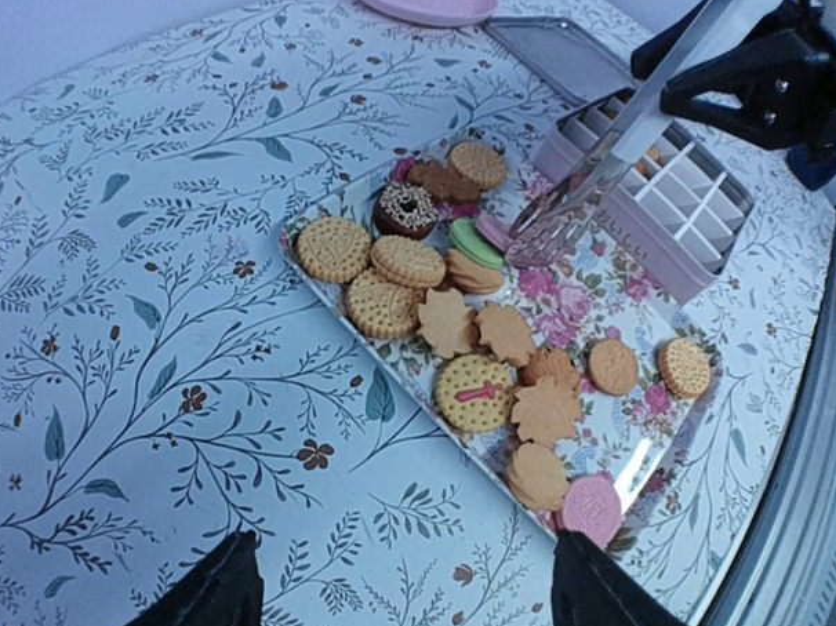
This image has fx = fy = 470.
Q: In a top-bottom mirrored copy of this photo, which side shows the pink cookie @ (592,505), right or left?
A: Right.
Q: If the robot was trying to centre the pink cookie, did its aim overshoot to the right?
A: No.
